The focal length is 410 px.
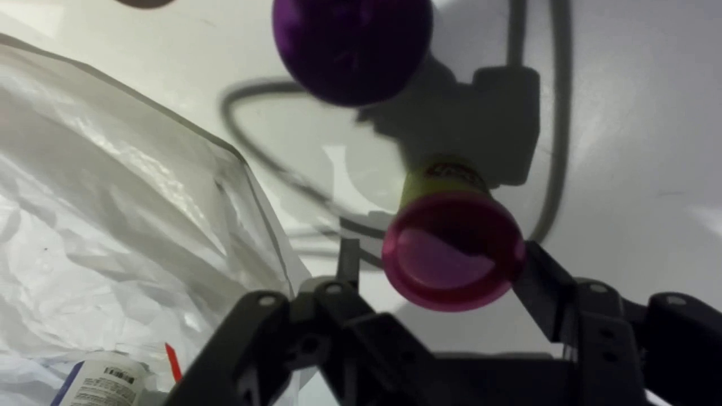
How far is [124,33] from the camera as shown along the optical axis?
179 millimetres

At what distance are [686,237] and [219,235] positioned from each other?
21.5 cm

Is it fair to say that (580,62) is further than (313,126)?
No

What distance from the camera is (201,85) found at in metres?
0.187

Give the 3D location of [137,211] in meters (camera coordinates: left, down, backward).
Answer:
(0.086, 0.002, -0.159)

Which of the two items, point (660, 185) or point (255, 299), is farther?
point (660, 185)

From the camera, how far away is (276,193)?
0.211m

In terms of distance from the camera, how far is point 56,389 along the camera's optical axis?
0.981 ft

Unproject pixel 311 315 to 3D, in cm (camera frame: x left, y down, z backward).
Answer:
(1.4, 3.1, -11.6)

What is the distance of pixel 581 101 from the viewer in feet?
0.560

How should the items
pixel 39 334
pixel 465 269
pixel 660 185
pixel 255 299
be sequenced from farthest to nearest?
pixel 39 334
pixel 660 185
pixel 465 269
pixel 255 299

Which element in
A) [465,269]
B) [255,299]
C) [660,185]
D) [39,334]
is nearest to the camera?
[255,299]

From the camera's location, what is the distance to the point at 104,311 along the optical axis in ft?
0.856

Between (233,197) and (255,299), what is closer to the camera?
(255,299)

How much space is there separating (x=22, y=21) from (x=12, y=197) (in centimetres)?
8.5

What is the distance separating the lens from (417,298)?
0.163 meters

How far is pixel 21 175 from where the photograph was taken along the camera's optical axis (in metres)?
0.147

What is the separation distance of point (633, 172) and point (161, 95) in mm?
217

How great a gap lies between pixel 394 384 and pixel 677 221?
18.3 cm

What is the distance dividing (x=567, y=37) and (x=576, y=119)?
0.034m

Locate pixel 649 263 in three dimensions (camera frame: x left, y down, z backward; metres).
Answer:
(-0.143, 0.029, -0.206)

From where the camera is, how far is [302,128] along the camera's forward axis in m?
0.191

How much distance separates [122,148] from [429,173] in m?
0.126
